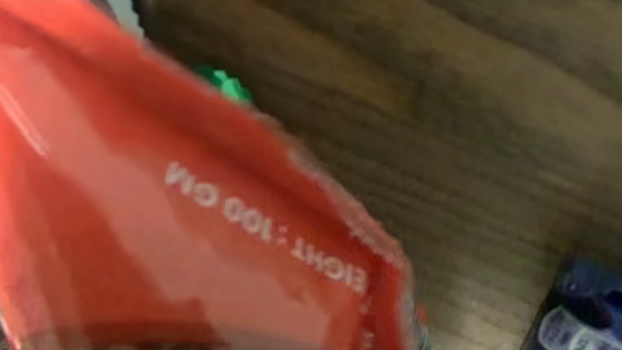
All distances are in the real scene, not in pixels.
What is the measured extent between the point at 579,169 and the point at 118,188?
0.078 metres

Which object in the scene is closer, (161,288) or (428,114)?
(161,288)

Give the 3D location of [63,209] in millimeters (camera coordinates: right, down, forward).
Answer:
(-24, 3, 58)

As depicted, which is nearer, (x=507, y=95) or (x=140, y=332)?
(x=140, y=332)

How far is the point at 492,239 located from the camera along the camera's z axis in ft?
0.367

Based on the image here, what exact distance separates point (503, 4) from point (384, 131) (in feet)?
0.083

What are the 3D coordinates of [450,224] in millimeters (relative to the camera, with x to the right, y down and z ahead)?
(23, 9, 111)

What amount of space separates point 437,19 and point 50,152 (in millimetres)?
65

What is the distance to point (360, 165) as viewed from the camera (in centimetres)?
10.7

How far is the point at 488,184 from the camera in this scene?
0.108m

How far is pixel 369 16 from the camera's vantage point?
9.9cm

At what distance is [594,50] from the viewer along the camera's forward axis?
101 mm

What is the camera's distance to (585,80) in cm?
10.3

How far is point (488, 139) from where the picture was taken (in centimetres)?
10.6

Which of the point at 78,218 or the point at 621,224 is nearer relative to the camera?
the point at 78,218

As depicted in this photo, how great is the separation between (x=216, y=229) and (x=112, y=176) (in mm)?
12

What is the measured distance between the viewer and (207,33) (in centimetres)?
10.0

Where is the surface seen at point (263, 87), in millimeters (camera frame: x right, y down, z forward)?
(-8, -14, 103)

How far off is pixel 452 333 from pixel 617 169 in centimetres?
3.9

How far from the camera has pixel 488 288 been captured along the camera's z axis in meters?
0.115
